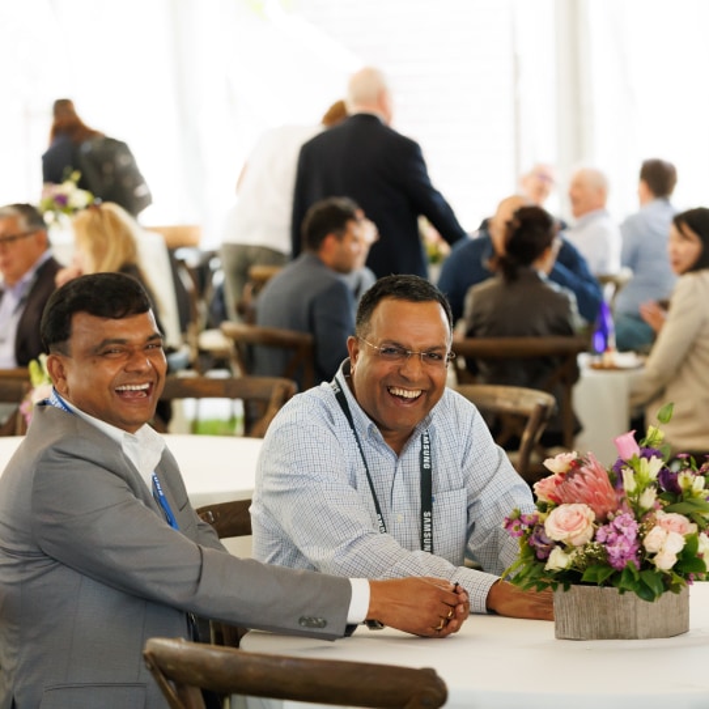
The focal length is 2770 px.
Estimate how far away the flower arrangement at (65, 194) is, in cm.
1375.0
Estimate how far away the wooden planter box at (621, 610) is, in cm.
389.0
